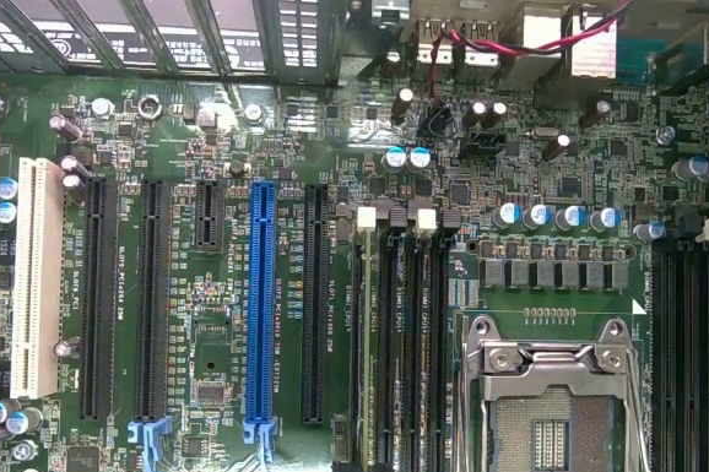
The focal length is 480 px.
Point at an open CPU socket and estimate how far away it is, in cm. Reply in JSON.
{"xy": [551, 429], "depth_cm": 19.5}
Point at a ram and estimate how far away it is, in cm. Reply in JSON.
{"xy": [361, 356], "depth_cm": 19.0}
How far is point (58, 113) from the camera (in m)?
0.189
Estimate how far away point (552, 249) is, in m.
0.200
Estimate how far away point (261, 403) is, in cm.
18.2
